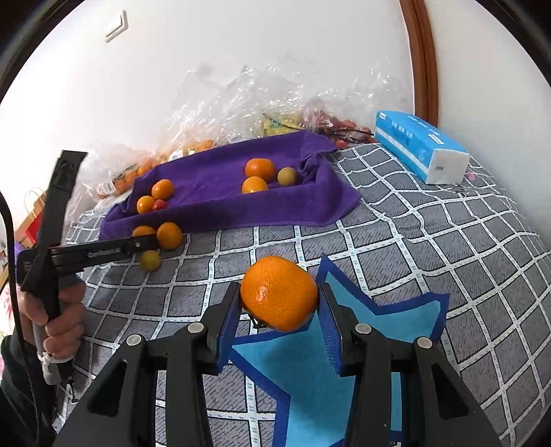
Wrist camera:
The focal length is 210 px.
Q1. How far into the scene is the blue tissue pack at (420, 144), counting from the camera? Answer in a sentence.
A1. The distance between the lens and the blue tissue pack at (420, 144) is 8 inches.

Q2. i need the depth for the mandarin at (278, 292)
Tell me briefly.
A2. The mandarin at (278, 292) is at a depth of 4 inches.

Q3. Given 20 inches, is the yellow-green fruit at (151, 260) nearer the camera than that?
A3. yes

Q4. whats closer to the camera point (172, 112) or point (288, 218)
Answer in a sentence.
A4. Between point (172, 112) and point (288, 218), the one closer to the camera is point (288, 218).

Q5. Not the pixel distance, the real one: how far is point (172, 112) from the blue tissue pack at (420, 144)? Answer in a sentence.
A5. The actual distance between point (172, 112) and the blue tissue pack at (420, 144) is close to 20 inches.

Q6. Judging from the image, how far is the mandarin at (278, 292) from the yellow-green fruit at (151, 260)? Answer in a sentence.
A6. The vector from the mandarin at (278, 292) to the yellow-green fruit at (151, 260) has a length of 7 inches.

